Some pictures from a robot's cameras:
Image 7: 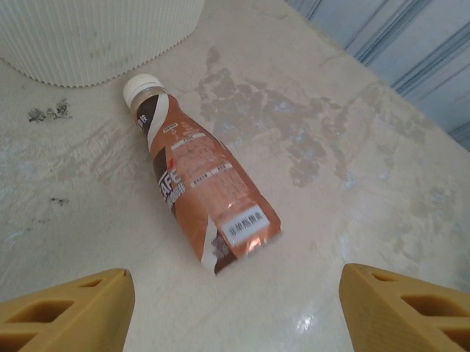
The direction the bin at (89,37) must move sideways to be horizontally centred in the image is right.
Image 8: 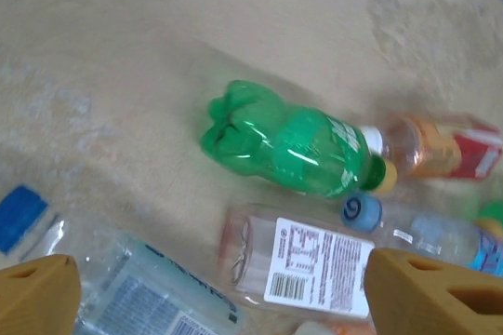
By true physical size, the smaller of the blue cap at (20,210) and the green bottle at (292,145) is the blue cap.
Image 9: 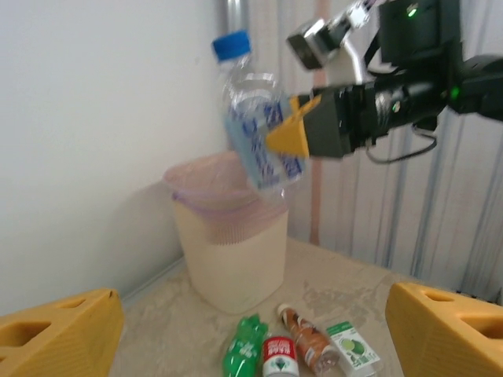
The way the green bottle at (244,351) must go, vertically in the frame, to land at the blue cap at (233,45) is up.
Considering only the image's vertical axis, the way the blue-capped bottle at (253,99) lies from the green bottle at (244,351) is up.
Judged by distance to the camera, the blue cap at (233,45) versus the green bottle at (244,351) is closer.
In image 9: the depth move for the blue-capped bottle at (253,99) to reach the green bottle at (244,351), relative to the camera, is farther
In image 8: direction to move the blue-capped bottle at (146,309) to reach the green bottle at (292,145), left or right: right
